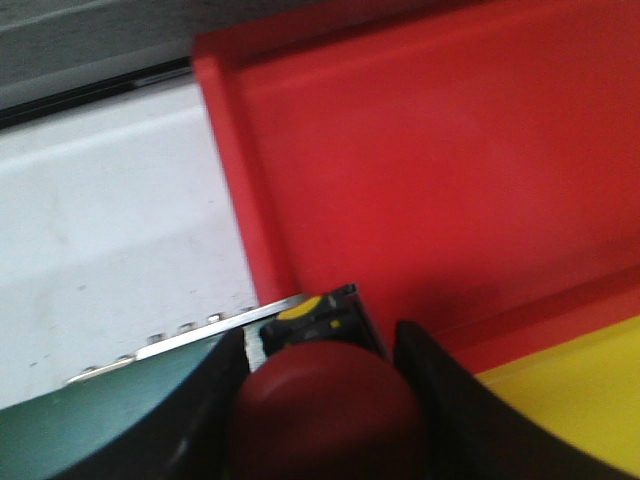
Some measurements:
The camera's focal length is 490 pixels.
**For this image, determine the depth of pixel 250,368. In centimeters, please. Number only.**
10.2

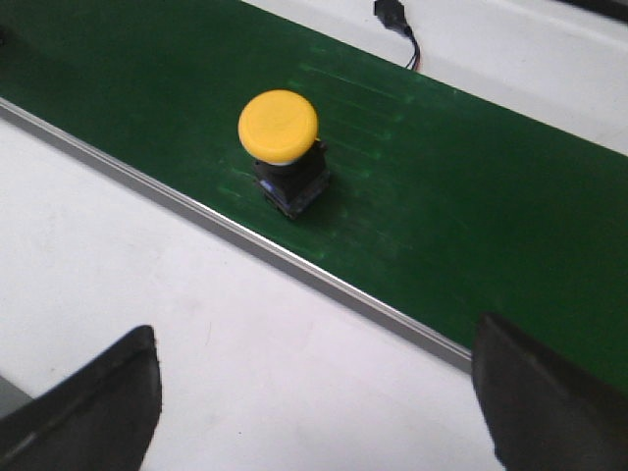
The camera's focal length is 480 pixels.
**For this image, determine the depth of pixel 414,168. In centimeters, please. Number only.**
29.2

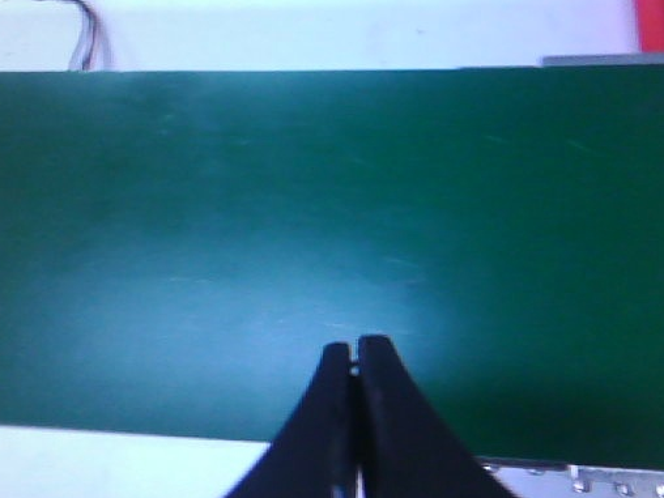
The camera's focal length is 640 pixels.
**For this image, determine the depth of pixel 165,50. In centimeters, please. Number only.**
35.5

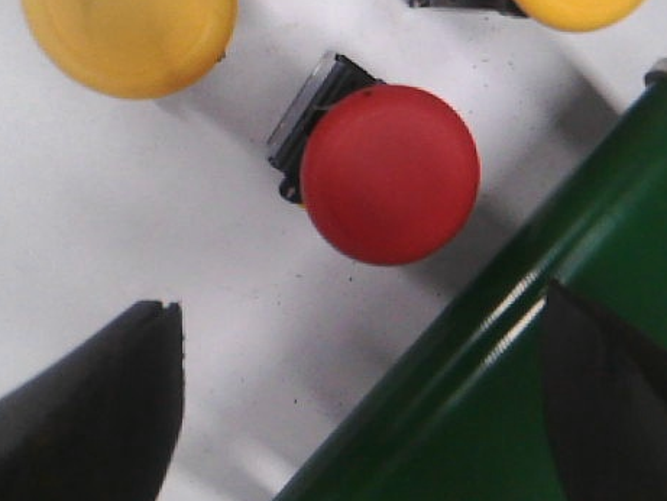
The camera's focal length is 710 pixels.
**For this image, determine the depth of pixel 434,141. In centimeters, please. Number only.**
14.5

